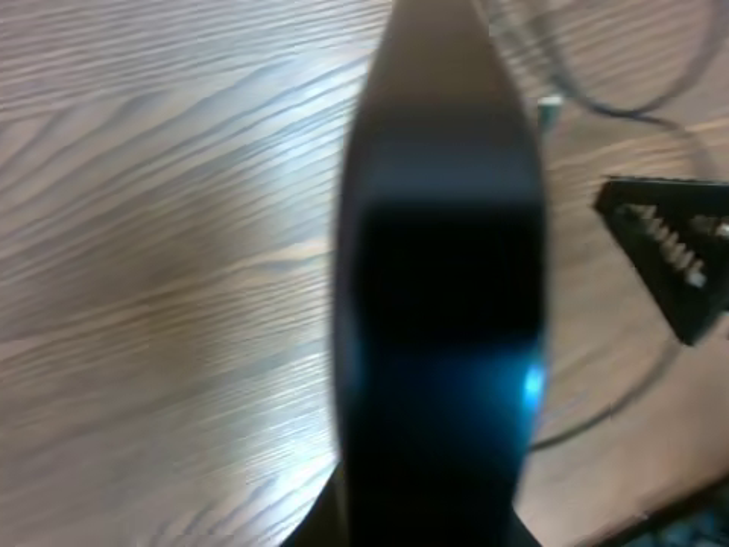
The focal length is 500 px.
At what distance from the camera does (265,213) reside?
1.140 ft

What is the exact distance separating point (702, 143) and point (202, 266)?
0.44 meters

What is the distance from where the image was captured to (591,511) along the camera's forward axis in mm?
465

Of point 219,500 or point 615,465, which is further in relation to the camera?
point 615,465

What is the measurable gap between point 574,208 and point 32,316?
1.325 feet

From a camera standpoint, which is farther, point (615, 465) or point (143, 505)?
point (615, 465)

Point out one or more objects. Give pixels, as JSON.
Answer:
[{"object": "phone", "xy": [436, 289]}]

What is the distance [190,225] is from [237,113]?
0.266 feet

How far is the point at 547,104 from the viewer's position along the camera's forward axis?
1.253 feet

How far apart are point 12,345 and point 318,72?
0.872 ft

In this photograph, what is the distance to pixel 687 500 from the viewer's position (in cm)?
49.0

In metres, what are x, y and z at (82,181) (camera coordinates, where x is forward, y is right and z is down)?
(0.319, -0.176, -0.058)

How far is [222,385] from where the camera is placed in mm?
360

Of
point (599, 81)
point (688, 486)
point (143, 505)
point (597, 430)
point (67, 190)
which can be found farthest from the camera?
point (688, 486)

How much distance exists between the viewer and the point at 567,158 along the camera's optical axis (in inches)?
15.51

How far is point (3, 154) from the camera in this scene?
30.7 cm

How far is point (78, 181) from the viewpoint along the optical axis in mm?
318

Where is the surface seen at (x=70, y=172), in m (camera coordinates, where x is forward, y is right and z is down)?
(0.316, -0.182, -0.063)
